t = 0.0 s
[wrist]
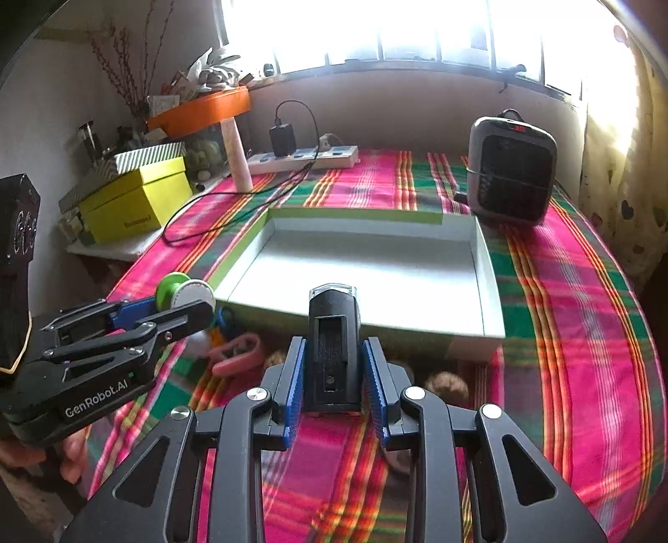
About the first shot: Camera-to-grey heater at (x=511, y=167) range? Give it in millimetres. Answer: I'd estimate 222 mm.
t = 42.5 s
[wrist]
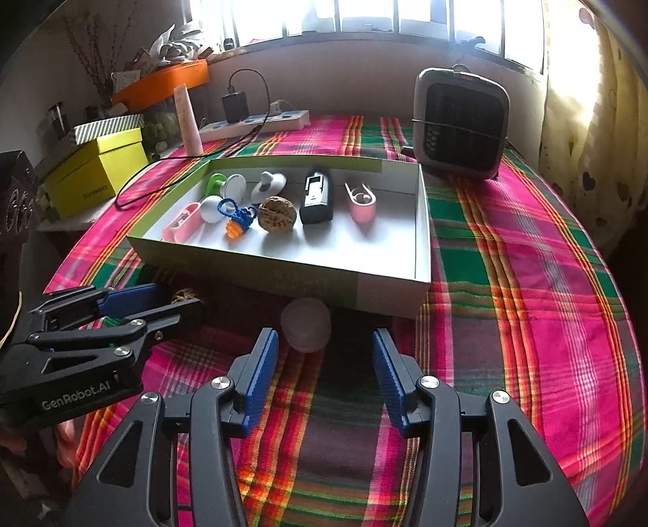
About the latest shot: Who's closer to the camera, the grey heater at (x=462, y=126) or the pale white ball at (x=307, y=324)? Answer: The pale white ball is nearer the lens.
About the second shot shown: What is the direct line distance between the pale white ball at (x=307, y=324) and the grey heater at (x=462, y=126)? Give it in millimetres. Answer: Straight line: 267 mm.
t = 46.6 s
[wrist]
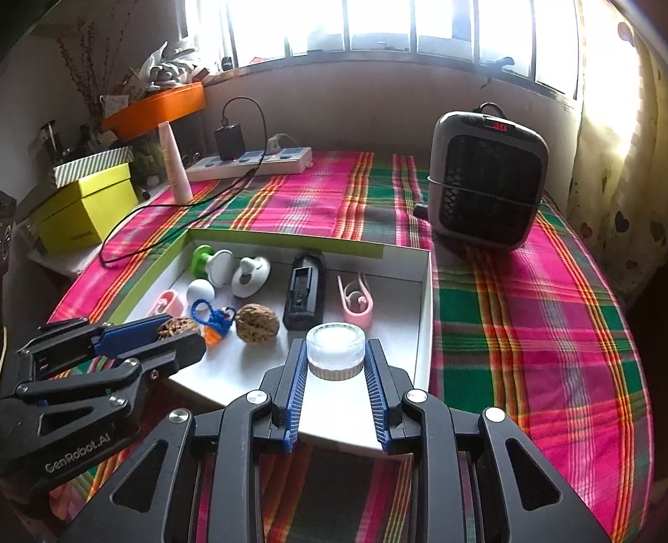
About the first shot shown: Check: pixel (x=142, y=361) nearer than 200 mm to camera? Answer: yep
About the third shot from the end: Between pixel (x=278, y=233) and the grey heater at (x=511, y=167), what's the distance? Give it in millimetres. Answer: That's roughly 298 mm.
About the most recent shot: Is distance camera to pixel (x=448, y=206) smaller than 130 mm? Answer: nope
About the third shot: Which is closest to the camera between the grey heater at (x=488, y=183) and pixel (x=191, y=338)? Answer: The nearer one is pixel (x=191, y=338).
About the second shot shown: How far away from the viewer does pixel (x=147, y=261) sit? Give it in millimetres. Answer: I'd say 189 mm.
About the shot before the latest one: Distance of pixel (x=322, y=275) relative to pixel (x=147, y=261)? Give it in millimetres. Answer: It's about 171 mm.
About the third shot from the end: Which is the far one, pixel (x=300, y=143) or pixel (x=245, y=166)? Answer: Pixel (x=300, y=143) is more distant.
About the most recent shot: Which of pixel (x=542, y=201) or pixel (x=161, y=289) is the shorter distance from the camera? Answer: I'd say pixel (x=161, y=289).
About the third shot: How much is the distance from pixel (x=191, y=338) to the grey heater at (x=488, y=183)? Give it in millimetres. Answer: Somewhere around 255 mm.
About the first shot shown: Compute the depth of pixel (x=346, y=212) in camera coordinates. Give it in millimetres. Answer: Roughly 275 mm.
